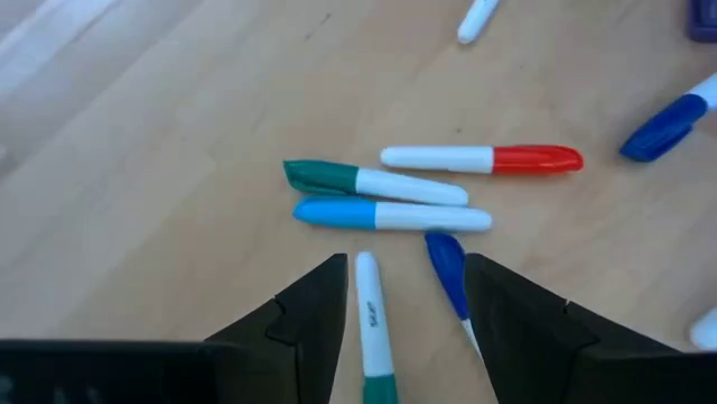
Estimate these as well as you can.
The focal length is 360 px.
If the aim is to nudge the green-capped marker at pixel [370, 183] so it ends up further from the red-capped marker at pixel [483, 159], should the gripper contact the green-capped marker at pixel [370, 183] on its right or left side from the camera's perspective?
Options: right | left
right
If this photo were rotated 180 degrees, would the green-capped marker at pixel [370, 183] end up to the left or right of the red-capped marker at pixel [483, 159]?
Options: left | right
right
